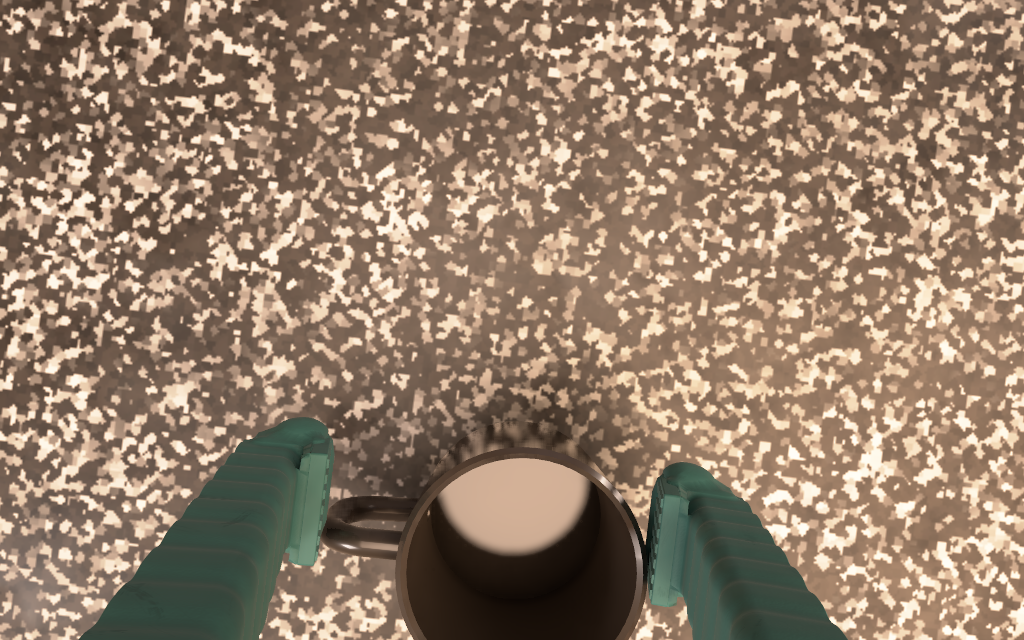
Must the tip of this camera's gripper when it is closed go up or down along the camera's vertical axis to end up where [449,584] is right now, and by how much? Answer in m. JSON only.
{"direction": "down", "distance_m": 0.048}

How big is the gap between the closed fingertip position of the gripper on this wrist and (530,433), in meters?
0.04

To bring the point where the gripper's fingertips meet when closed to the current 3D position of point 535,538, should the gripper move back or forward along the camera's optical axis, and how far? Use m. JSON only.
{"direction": "forward", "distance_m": 0.072}

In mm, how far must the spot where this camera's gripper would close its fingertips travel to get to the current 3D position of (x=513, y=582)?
90

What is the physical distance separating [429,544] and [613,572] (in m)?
0.08

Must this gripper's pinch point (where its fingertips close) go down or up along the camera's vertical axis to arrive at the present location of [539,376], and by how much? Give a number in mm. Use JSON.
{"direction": "up", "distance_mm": 43}

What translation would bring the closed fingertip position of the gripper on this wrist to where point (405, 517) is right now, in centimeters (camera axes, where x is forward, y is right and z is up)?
(5.1, -3.9, -1.8)

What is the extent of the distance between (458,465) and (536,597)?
0.390ft

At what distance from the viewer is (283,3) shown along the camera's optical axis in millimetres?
369

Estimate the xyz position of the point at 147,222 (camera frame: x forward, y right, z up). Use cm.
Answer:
(36.9, -17.3, 4.6)

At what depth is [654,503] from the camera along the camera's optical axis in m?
0.29

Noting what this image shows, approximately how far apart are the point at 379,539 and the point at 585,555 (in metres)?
0.12

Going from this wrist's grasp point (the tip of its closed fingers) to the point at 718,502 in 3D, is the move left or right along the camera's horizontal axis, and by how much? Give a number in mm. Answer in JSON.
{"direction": "right", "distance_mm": 80}

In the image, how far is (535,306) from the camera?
37.2cm

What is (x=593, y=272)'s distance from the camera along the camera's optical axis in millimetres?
373

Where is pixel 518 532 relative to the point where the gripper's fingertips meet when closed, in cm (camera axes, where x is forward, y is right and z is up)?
(7.2, 1.1, -3.0)

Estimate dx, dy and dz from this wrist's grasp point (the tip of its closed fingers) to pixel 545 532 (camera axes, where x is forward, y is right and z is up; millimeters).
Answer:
(72, 24, -30)

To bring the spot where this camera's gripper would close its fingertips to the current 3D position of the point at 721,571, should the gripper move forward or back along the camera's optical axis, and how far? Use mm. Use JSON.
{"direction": "back", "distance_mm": 101}

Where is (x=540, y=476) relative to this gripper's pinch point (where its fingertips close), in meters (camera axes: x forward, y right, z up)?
(0.072, 0.022, -0.004)

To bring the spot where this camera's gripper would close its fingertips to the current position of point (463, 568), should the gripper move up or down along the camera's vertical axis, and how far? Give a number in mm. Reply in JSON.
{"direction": "down", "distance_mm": 47}
